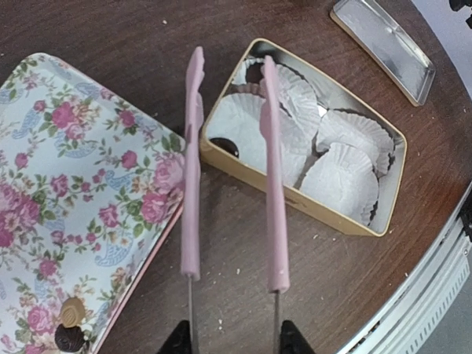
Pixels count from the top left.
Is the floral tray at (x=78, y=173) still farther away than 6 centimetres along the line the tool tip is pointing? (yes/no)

yes

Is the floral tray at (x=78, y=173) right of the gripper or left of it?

left

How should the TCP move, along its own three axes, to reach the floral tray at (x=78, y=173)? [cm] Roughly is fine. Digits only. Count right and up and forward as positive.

-13, 2, 13

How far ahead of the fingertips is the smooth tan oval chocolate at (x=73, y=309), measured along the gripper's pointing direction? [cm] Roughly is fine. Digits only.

6

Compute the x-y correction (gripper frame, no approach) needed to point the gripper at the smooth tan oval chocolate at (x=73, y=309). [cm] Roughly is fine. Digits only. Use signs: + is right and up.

-13, -7

